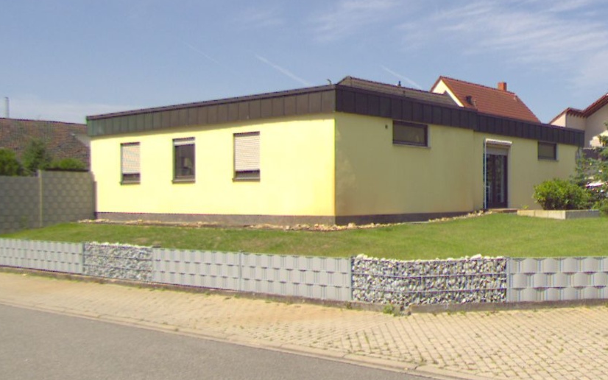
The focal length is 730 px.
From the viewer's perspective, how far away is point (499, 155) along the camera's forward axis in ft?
83.0

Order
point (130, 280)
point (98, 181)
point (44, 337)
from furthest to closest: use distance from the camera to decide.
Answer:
point (98, 181) > point (130, 280) > point (44, 337)

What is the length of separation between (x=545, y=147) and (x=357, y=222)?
11.8m

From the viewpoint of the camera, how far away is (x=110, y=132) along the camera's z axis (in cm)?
2671

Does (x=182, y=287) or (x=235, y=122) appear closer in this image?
(x=182, y=287)

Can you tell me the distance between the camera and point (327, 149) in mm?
19067

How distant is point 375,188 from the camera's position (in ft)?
65.3

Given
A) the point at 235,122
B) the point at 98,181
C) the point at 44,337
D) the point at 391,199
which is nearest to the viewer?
the point at 44,337

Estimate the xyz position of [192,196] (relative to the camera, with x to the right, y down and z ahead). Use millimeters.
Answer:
(-3257, 196, 23298)

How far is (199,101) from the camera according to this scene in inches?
894

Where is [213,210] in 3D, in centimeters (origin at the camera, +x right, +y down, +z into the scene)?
(-256, 60, 2258)

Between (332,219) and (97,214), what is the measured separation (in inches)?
450

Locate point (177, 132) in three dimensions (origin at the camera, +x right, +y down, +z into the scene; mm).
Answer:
(-3775, -1697, 23892)

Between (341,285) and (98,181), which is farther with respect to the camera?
(98,181)

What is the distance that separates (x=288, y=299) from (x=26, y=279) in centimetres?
755

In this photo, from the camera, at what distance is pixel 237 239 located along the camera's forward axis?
58.1ft

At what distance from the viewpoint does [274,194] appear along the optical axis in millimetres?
20606

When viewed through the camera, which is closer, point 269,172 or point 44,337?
point 44,337

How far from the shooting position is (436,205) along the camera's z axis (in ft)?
71.6

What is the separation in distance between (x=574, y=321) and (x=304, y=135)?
39.1 feet

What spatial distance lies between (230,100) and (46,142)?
3905cm

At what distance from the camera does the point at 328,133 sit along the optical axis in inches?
750

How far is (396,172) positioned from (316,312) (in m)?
10.6
